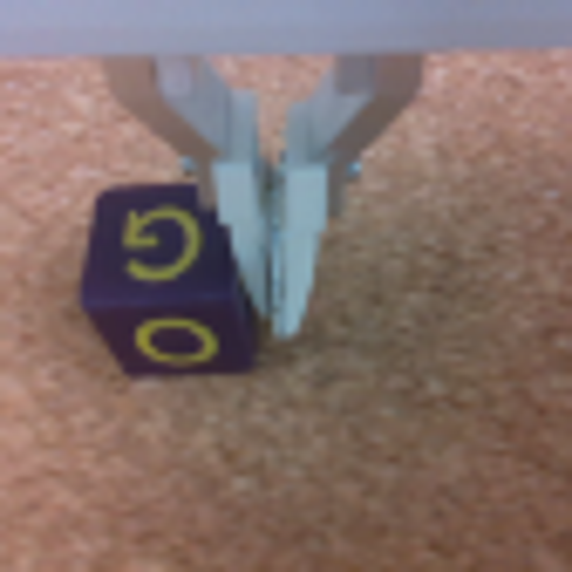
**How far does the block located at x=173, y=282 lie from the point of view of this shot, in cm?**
15.1 centimeters

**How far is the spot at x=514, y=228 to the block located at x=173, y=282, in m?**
0.106 meters

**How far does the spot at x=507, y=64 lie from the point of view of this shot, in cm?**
24.2 centimeters

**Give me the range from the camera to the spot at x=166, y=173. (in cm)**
22.4 centimeters

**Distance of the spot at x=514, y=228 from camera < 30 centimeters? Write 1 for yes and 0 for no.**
1

